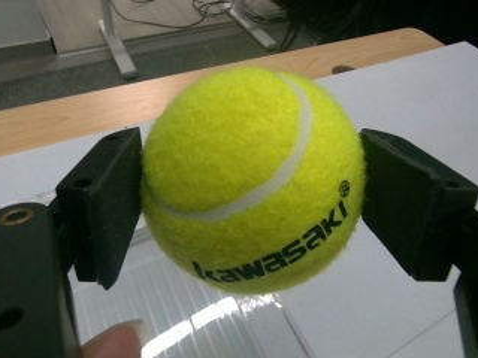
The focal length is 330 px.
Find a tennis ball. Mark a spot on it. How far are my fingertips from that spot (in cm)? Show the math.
Where the fingertips would meet: pixel (242, 165), depth ~ 10.8 cm
Tennis ball: pixel (253, 181), depth ~ 6.3 cm
Ahead = object depth - fingertip depth = 6.3 - 10.8 = -4.5 cm
Right of the fingertips ~ 0.0 cm
Down from the fingertips ~ 0.5 cm
Straight-line distance = sqrt(ahead**2 + right**2 + down**2) = sqrt((-4.5)**2 + 0.0**2 + 0.5**2) = 4.5 cm
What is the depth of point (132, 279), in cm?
24.0
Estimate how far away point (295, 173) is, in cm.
6.4
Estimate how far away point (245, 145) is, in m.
0.064
